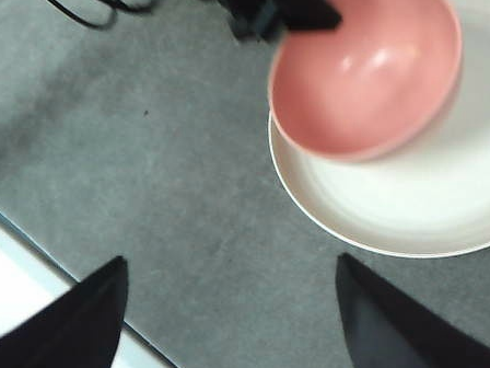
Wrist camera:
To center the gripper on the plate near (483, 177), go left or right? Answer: Right
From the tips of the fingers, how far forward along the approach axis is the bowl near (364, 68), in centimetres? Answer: 23.3 centimetres
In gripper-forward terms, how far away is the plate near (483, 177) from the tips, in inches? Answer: 7.2 inches
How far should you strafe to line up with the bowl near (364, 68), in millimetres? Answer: 92 millimetres to the right
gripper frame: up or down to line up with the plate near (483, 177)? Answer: Down
